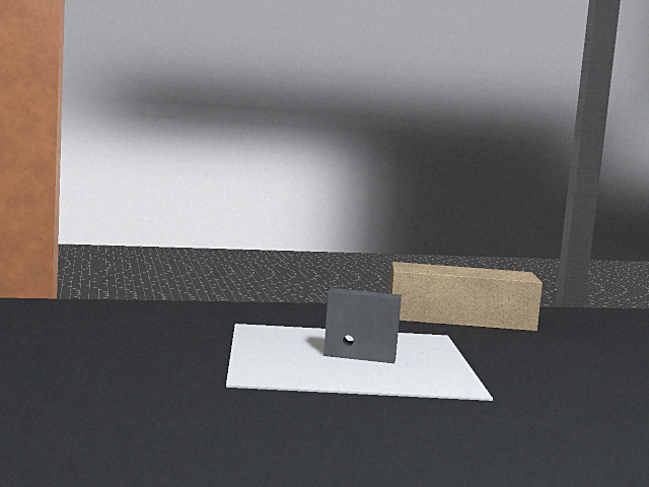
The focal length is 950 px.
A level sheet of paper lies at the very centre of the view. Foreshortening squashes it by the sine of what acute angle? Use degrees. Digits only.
9
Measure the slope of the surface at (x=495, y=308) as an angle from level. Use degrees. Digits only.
90
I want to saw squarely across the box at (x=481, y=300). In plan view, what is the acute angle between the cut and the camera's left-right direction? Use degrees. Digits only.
89
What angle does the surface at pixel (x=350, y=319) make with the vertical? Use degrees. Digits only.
0
